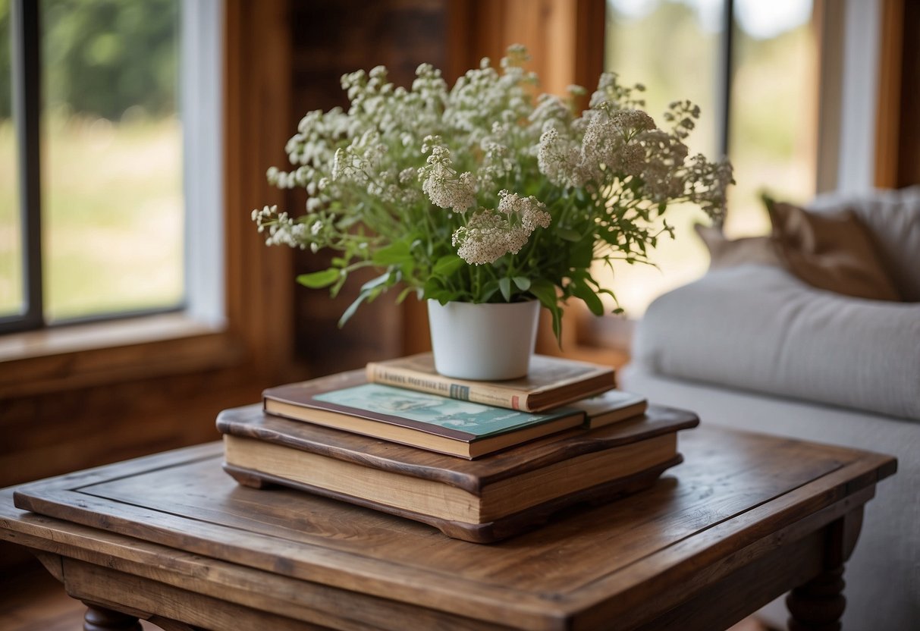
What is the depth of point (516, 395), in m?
1.309
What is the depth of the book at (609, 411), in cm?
132.2
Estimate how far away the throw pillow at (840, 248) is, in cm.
207.8
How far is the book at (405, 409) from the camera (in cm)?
120.8
